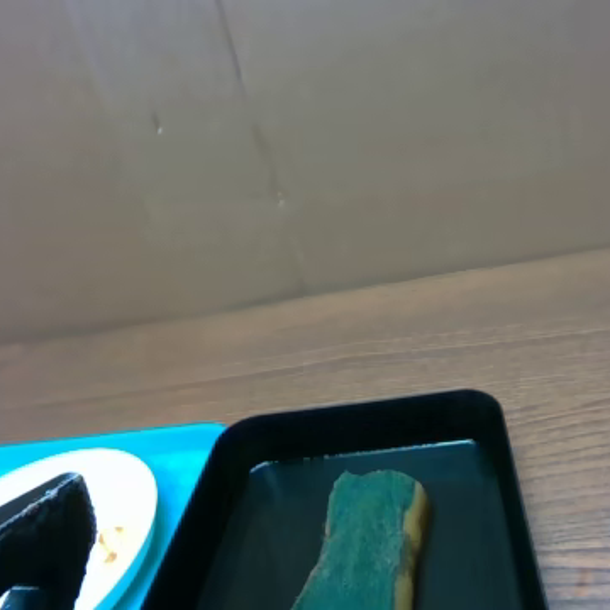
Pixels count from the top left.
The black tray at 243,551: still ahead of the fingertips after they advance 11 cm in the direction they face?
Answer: yep
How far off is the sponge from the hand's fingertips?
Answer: 21.9 cm
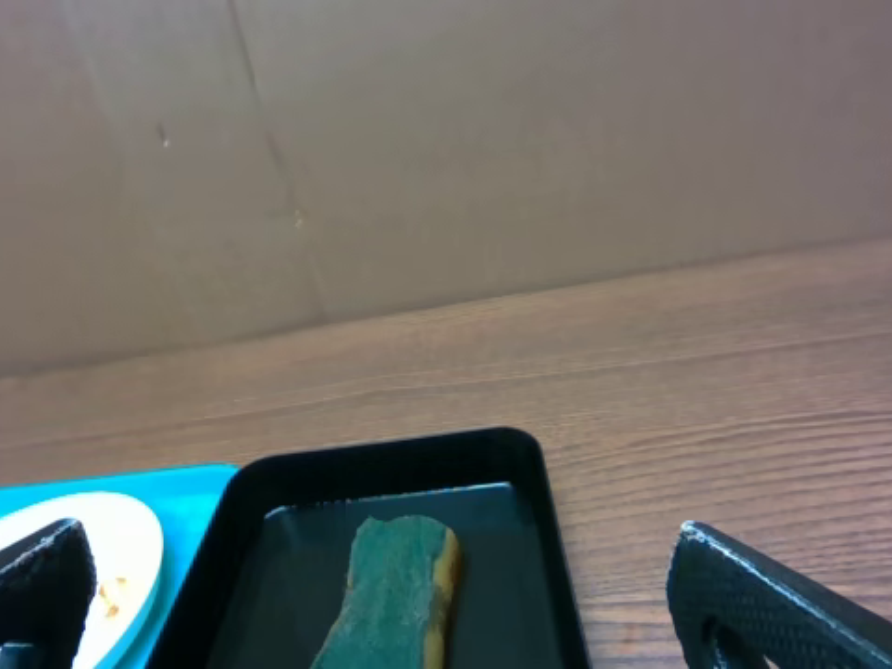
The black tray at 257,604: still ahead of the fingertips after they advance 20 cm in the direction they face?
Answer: nope
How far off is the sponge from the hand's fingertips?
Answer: 21.7 cm
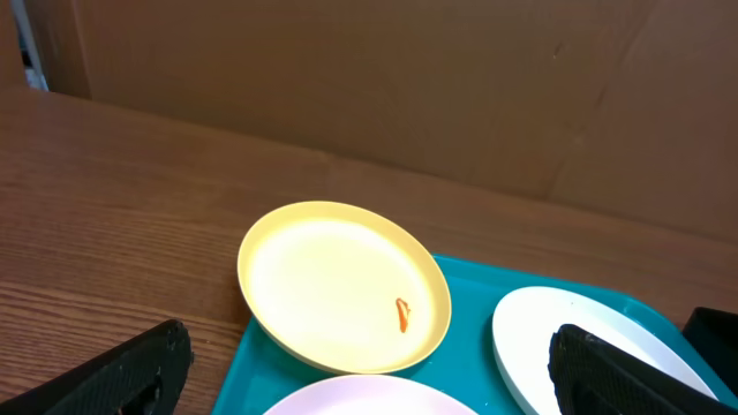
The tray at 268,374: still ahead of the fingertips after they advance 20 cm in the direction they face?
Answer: nope
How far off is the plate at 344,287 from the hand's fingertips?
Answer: 24.3 cm
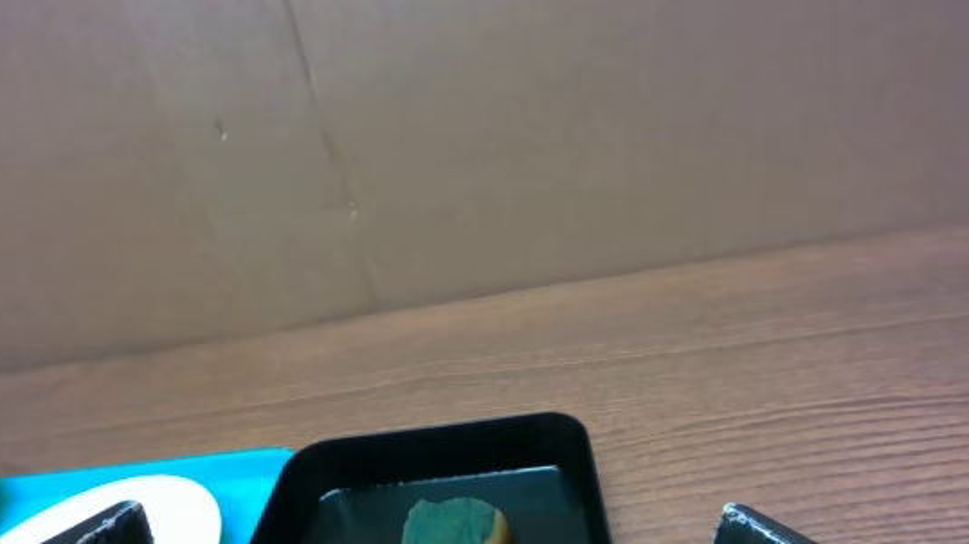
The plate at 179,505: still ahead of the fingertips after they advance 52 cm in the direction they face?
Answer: nope
